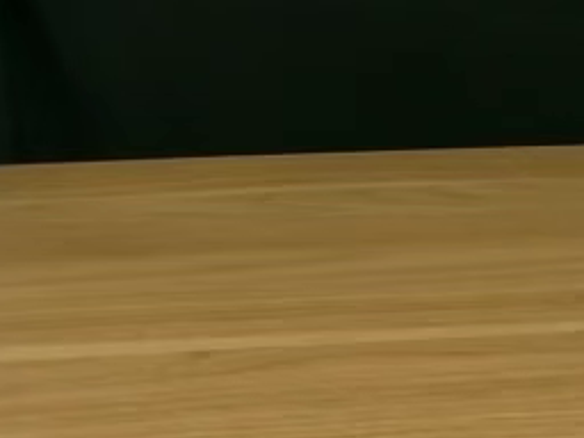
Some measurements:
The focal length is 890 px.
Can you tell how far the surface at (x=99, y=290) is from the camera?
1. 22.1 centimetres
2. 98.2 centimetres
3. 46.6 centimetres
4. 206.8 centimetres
3
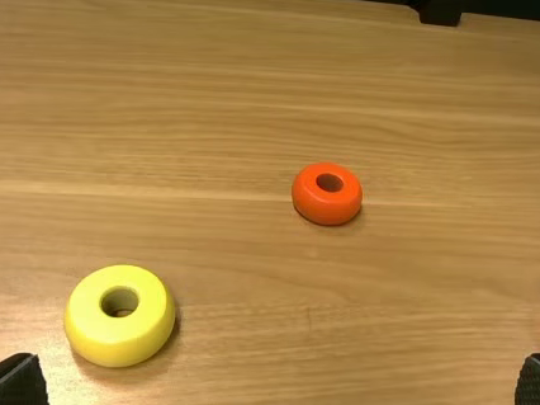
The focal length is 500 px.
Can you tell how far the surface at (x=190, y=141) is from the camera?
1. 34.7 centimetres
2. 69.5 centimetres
1
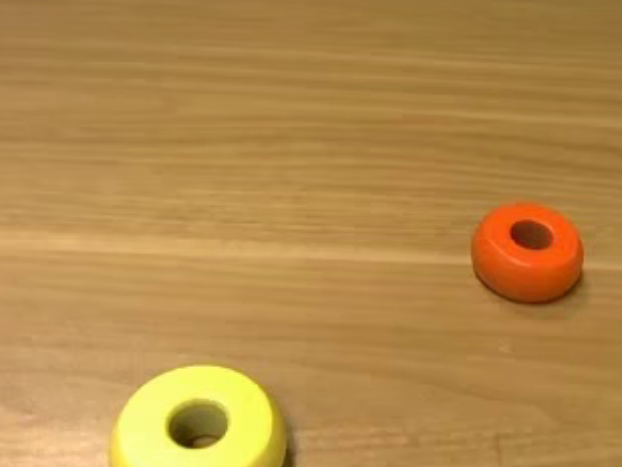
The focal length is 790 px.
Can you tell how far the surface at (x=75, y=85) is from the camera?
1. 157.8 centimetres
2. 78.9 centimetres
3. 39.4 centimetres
3
